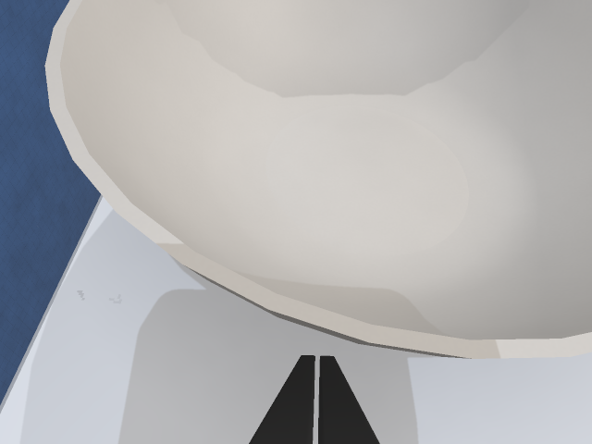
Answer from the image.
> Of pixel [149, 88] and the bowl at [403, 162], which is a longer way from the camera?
the bowl at [403, 162]
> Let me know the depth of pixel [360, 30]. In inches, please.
It's roughly 7.4 in from the lens.
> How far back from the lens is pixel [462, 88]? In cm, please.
Around 18.2 cm.
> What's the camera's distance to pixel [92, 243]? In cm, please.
About 13.7 cm from the camera.
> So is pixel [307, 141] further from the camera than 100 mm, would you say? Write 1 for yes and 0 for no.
1
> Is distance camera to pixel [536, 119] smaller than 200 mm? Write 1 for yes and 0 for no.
1
